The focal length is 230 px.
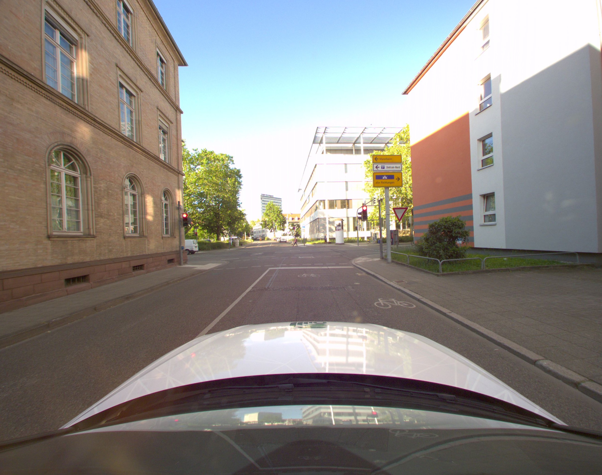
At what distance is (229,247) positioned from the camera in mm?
36578

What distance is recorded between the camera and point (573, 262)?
7.56 meters

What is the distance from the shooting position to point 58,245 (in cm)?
663

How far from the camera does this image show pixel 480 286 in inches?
231

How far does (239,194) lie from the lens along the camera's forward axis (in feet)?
119

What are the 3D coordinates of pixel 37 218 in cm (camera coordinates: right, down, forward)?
(-723, -47, 607)

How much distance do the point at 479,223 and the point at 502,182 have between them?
2.19 metres

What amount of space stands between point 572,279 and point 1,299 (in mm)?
14085

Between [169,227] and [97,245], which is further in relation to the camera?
[169,227]

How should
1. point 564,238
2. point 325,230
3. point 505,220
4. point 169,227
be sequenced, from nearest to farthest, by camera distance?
point 564,238, point 505,220, point 169,227, point 325,230

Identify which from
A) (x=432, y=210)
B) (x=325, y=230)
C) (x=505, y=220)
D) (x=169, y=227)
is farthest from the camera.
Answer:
(x=325, y=230)

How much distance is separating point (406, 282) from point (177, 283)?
8491 millimetres

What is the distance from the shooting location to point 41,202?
6186mm

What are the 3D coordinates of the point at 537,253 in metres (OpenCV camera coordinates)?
(9.33, 0.68, 9.04)

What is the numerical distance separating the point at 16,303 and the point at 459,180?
17773mm

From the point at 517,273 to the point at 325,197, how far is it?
1627 inches

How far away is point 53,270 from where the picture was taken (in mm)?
6301

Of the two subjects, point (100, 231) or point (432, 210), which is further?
point (432, 210)

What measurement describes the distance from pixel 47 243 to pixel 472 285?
11.7 metres

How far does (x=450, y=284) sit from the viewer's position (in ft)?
20.8

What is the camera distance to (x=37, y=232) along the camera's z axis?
6060 millimetres

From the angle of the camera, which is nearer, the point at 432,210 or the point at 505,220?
the point at 505,220

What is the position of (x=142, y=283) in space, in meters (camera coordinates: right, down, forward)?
(-6.10, 1.75, 8.43)
